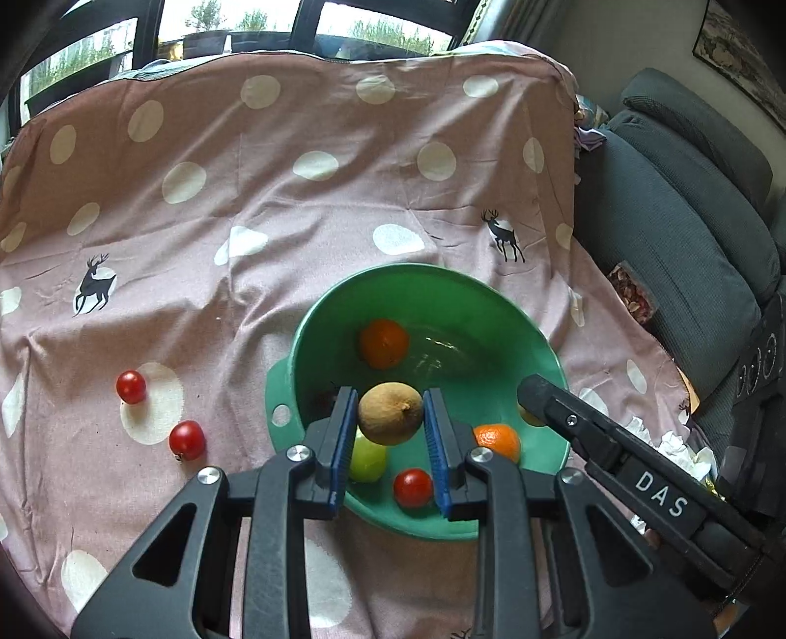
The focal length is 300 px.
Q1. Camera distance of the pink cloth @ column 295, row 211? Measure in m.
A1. around 0.359 metres

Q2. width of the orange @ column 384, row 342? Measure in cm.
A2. around 4.1 centimetres

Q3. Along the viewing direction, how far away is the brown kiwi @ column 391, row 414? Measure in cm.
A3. around 10.7 centimetres

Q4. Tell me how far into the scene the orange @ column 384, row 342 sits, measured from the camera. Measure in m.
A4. around 0.241 metres

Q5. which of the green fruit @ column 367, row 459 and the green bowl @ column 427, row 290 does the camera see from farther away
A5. the green bowl

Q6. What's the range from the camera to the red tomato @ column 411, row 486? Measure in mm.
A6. around 188 millimetres

